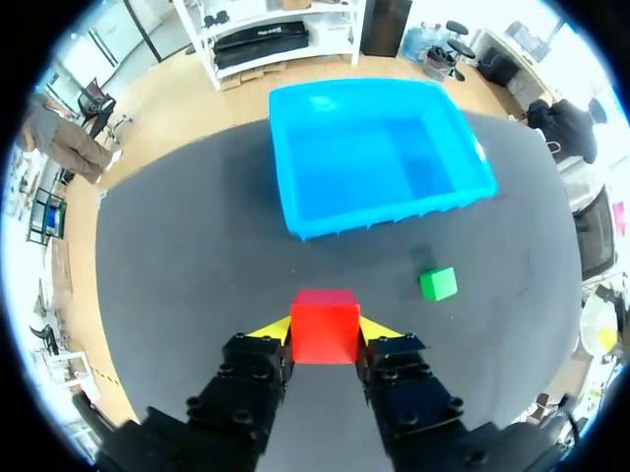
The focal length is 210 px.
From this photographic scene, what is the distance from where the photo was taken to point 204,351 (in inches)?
7.73

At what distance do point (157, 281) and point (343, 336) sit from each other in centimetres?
26.6

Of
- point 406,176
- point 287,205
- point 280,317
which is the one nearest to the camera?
point 287,205

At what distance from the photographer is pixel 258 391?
0.06 m

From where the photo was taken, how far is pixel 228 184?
0.24 metres

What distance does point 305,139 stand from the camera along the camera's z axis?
24.0 centimetres

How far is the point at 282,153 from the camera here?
0.16 meters

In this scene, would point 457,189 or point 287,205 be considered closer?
point 287,205

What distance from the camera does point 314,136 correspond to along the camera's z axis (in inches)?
9.51

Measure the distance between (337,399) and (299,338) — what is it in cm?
17.9

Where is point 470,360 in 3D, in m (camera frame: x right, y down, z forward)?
(0.202, 0.166, 0.198)

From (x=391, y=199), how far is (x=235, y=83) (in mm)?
1595

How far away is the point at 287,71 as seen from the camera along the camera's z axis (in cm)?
114.3

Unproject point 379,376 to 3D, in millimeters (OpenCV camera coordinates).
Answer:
(21, 52, 65)

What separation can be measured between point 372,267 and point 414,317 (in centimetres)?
7.8

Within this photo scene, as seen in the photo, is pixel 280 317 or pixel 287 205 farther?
pixel 280 317

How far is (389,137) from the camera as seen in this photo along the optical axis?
24.5 centimetres

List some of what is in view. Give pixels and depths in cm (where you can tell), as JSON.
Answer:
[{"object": "red cube", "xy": [325, 325], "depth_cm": 9.1}, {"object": "green cube", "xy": [438, 283], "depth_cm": 18.9}, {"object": "blue box", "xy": [296, 206]}]
